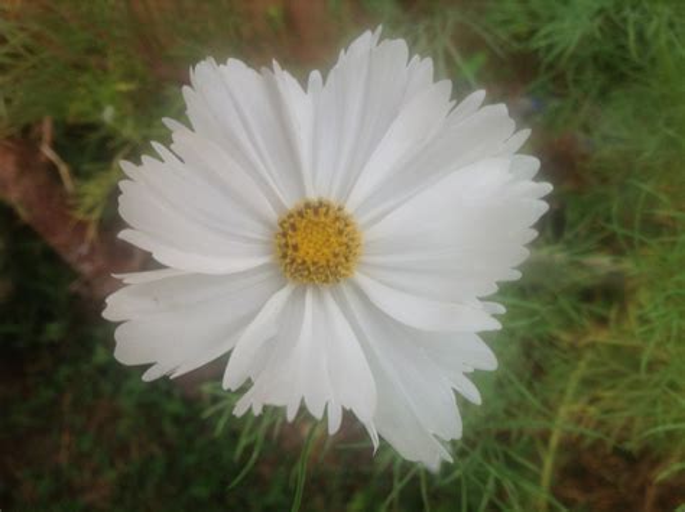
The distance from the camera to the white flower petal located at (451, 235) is 180 millimeters.
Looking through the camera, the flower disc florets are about 185 millimeters away.
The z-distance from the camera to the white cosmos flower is 186 millimeters.
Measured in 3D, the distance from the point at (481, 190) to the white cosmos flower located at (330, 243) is 28 millimeters.
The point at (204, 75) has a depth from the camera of 171 millimeters.
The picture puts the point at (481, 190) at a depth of 176 millimeters.
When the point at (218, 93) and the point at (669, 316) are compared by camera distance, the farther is the point at (669, 316).
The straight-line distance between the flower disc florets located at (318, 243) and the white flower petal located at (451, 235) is 23 millimeters.
